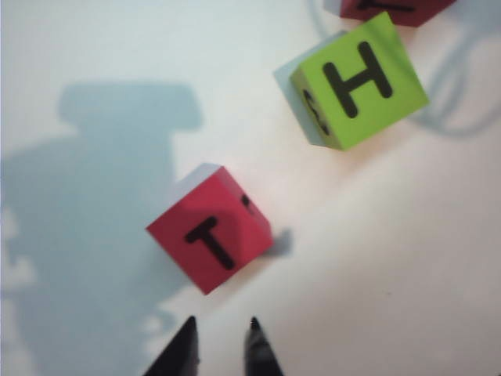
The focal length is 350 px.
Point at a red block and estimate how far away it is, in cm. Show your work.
Location: (214, 230)
Endpoints: (184, 197), (241, 266)
Span in pixels = sqrt((241 - 184)**2 + (266 - 197)**2) = 89 px
Physical span ~ 4.9 cm
Depth = focal length * physical span / span in pixels = 350 * 4.9 / 89 = 19.3 cm
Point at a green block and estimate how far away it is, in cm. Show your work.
Location: (357, 85)
Endpoints: (335, 41), (384, 128)
Span in pixels = sqrt((384 - 335)**2 + (128 - 41)**2) = 100 px
Physical span ~ 5.0 cm
Depth = focal length * physical span / span in pixels = 350 * 5.0 / 100 = 17.5 cm
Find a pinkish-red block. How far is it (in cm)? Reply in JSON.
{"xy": [405, 12], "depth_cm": 20.1}
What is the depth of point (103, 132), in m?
0.234
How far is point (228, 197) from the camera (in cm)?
19.0
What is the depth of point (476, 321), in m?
0.255
